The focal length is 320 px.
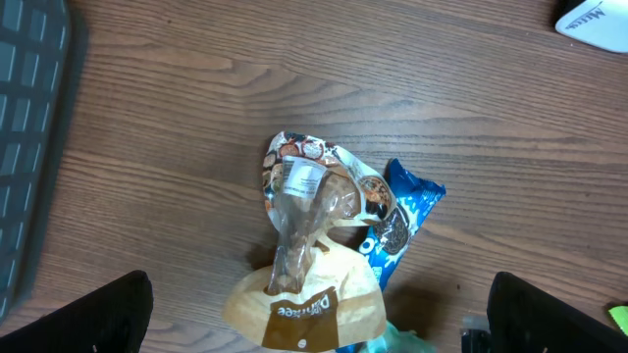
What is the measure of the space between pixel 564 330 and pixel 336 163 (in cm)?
23.9

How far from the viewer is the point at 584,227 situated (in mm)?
337

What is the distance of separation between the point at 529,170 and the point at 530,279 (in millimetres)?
119

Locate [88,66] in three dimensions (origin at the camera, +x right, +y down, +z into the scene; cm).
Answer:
(-22.6, -11.2, 31.5)

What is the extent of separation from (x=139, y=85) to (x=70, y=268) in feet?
0.675

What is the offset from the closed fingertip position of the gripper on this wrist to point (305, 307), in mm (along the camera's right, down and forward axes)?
(-8, 85, 196)

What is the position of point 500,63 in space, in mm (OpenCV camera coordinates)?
(189, -117, 322)

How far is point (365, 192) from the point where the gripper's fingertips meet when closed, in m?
0.203

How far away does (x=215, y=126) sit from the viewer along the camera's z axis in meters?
0.322

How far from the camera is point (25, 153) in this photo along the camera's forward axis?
0.265 meters

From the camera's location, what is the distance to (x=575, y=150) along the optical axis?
330 millimetres

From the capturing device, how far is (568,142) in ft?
1.081

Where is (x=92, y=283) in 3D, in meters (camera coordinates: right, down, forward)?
(-0.236, 0.112, 0.334)

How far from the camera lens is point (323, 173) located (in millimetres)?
286

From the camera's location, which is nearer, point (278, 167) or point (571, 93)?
point (278, 167)

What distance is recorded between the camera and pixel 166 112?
0.320 metres

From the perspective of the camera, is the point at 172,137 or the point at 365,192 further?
the point at 172,137

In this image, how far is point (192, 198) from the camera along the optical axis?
0.328 metres

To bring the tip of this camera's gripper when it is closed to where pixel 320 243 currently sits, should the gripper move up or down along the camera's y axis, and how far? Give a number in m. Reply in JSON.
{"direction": "down", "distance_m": 0.026}

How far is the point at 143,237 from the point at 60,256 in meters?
0.091

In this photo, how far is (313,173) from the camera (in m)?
0.287

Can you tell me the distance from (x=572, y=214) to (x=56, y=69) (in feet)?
1.719

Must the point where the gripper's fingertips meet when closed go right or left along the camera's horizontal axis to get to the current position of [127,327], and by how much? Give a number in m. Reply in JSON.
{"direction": "left", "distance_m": 0.050}

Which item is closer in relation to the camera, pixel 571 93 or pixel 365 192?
pixel 365 192

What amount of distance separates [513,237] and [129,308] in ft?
1.194
